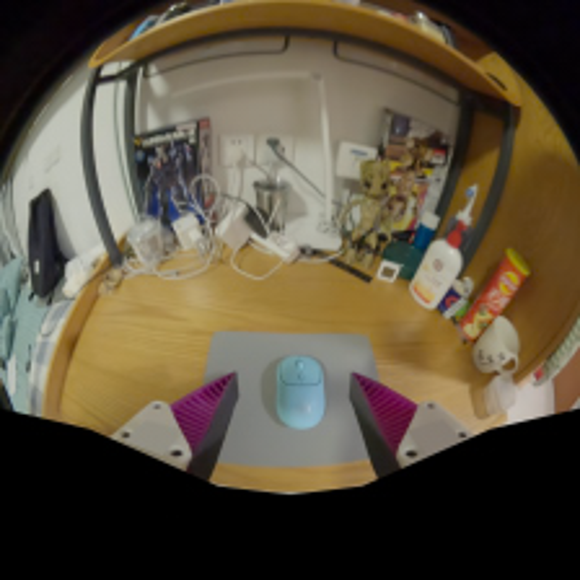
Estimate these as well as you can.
nearer the camera, point (475,343) or point (343,231): point (475,343)
point (368,319) distance from lens: 421 millimeters
point (368,319) to point (410,221) dist: 343 millimeters
